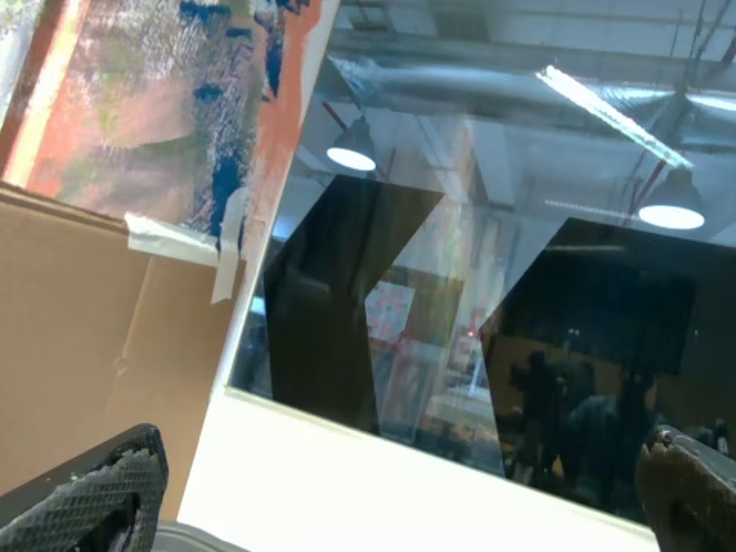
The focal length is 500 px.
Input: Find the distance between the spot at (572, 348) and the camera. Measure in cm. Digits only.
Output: 73.3
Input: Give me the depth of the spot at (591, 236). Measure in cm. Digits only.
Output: 73.7
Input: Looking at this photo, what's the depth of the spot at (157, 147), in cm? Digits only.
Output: 65.8
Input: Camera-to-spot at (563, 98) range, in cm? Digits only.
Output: 76.6
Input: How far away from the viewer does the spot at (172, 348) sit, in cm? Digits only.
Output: 75.5
